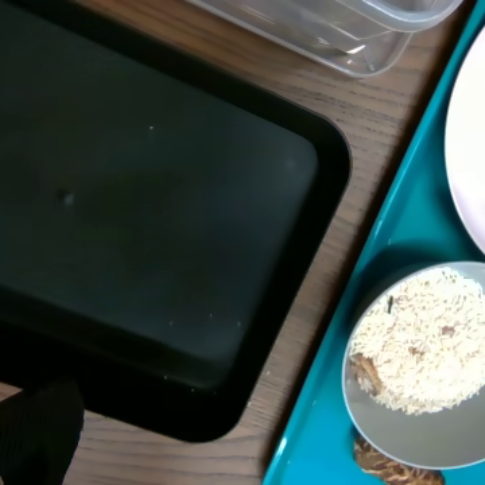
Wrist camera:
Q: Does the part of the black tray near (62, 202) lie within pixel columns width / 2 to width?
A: no
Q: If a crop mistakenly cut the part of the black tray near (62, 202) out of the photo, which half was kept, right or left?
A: right
